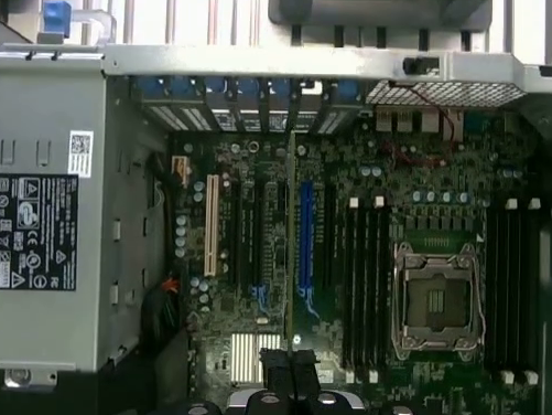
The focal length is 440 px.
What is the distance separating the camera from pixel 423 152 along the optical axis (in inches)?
15.21

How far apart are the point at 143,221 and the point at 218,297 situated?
0.335 feet

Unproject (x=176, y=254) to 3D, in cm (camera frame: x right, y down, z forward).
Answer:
(-8.6, 4.0, 37.4)

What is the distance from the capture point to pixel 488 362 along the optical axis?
0.382 m

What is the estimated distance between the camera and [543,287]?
0.382m

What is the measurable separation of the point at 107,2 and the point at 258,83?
230 millimetres

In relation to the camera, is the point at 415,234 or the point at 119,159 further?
the point at 415,234

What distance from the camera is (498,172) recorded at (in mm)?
387

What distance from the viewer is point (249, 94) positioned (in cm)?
27.4

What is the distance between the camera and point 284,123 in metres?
0.337

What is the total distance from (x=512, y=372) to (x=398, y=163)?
0.664 feet

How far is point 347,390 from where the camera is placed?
1.247ft

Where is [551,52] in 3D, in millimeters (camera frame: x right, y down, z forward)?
(260, -146, 409)

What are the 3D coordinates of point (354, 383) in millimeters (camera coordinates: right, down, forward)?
(68, 154, 381)

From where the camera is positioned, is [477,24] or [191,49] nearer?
[191,49]

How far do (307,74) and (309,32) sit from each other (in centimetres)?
19.4

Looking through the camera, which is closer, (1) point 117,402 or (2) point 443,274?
(1) point 117,402

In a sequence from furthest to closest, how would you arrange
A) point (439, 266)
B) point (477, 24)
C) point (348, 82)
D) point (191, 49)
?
point (477, 24) > point (439, 266) > point (348, 82) > point (191, 49)

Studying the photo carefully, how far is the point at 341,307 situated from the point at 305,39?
248 millimetres

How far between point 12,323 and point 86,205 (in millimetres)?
76

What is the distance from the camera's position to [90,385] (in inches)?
9.16

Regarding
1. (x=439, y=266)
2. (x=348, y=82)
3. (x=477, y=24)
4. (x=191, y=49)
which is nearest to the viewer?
(x=191, y=49)

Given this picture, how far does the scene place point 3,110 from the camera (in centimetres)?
23.5
